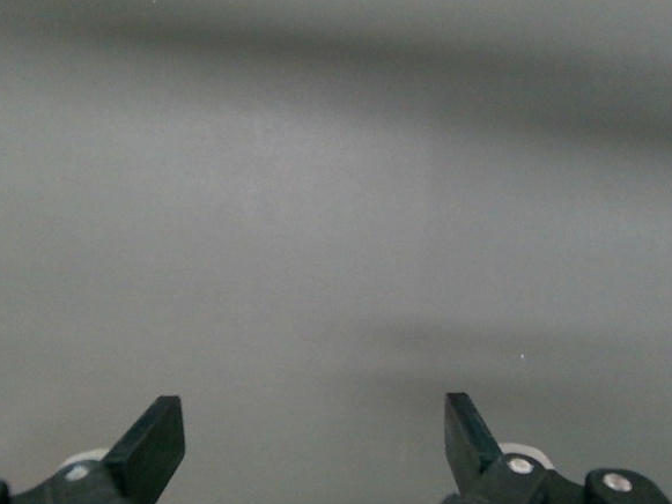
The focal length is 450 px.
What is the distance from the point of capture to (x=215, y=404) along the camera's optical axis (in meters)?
0.574

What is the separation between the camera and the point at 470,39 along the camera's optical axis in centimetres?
52.8

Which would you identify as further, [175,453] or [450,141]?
[450,141]

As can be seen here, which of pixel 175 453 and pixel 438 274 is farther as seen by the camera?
pixel 438 274

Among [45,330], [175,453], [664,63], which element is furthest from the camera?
[45,330]

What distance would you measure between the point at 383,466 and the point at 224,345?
25.4 cm

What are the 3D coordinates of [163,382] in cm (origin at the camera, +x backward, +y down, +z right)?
(-57.7, 16.7, -22.1)

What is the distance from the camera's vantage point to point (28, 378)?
1.926 ft

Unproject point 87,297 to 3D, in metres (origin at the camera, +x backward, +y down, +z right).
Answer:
(-0.575, 0.058, -0.318)

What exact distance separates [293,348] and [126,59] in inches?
16.26

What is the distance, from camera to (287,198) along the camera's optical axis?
0.552 m

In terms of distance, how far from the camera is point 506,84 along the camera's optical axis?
0.529 m

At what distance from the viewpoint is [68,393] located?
1.920 feet

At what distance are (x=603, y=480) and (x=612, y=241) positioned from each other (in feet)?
1.706

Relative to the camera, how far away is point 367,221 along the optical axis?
549 mm

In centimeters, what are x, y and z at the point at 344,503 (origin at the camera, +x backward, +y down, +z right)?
(-57.3, 32.4, 1.0)

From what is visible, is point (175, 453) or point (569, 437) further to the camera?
point (569, 437)

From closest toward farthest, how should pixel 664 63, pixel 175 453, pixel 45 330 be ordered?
pixel 175 453
pixel 664 63
pixel 45 330

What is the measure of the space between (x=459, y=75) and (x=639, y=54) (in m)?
0.211

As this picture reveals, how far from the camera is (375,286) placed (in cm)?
55.3

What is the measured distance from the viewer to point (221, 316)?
0.566 meters

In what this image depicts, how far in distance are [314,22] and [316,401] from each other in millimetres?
467

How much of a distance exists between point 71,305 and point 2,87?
0.939 feet
